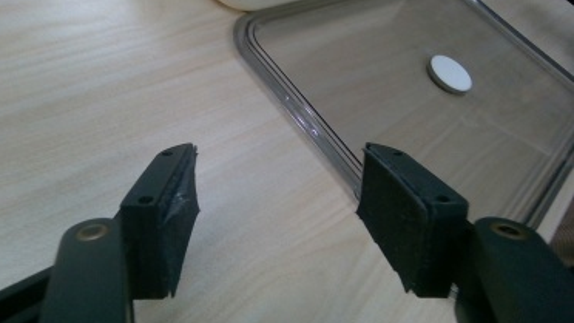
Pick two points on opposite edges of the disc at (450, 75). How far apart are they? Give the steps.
Actual size ≈ 3.5 cm
Opposite edges: (429, 60), (468, 89)
Size in the image = √((468 − 429)² + (89 − 60)²) = 49 px
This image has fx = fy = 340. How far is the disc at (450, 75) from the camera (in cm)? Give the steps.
Depth = focal length × actual size / size in the image = 340 × 3.5 / 49 = 24.3 cm
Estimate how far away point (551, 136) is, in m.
0.267
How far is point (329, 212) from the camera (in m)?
0.165
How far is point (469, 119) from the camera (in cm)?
24.4
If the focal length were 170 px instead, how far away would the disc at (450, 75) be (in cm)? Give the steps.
Depth = focal length × actual size / size in the image = 170 × 3.5 / 49 = 12.1 cm
